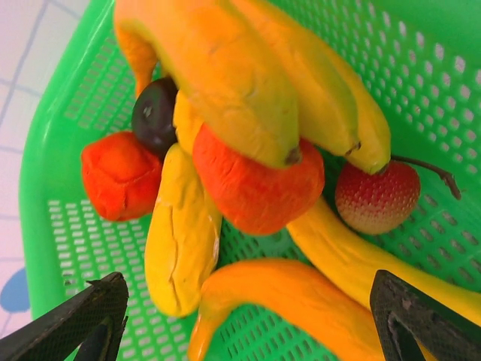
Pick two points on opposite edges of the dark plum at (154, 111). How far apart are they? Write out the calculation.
Real size ≈ 5.3 cm
Opposite edges: (154, 152), (155, 80)
Size in pixels = √((155 - 154)² + (152 - 80)²) = 72 px
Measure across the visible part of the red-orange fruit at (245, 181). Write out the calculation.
Real size ≈ 5.2 cm
Opposite edges: (198, 174), (320, 194)
Size in pixels = √((320 - 198)² + (194 - 174)²) = 124 px
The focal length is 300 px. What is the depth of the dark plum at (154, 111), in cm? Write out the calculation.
Depth = focal length × real size / size in pixels = 300 × 5.3 / 72 = 22.1 cm
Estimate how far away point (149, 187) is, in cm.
23.0
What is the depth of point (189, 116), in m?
0.175
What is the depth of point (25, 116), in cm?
25.8
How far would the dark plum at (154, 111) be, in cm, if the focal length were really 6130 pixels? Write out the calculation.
Depth = focal length × real size / size in pixels = 6130 × 5.3 / 72 = 451.2 cm
